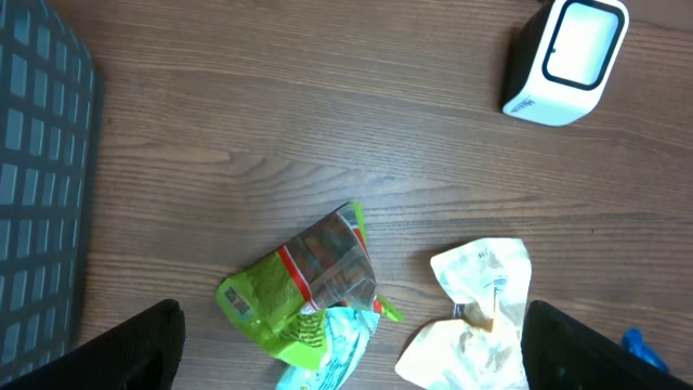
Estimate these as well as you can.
gripper lateral delta to the grey basket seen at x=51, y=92 (m) = 0.233 to the left
end effector aim correction toward the blue packet seen at x=350, y=324 (m) = 0.002 to the right, then 0.190 down
distance from camera to the grey basket (m) = 0.273
measured depth of the blue packet seen at x=350, y=324 (m) = 0.343
Wrist-cam up/down from the gripper axis toward the grey basket = up
